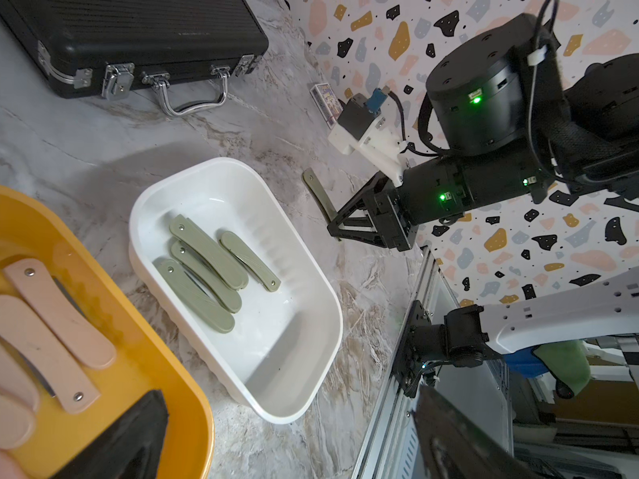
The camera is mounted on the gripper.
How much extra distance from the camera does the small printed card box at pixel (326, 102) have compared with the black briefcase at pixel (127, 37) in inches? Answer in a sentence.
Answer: It's 13.6 inches farther away.
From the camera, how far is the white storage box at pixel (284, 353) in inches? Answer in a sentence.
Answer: The depth is 13.0 inches.
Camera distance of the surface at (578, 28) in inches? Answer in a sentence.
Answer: That's 21.0 inches.
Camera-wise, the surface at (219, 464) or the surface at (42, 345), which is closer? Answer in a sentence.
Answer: The closer one is the surface at (42, 345).
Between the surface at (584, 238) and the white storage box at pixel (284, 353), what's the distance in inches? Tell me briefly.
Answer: Approximately 27.9 inches.
